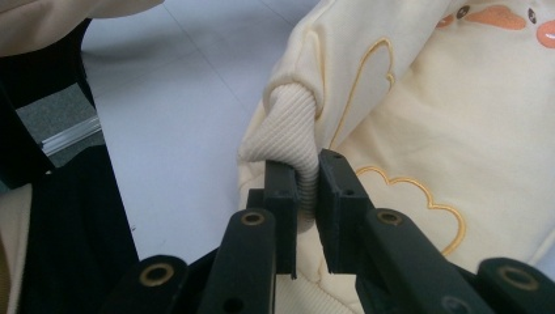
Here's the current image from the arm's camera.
Relative to the camera, is the point at column 97, row 245 farther off than the point at column 554, row 102? Yes or no?
Answer: Yes
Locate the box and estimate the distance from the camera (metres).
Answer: I can't see the box here.
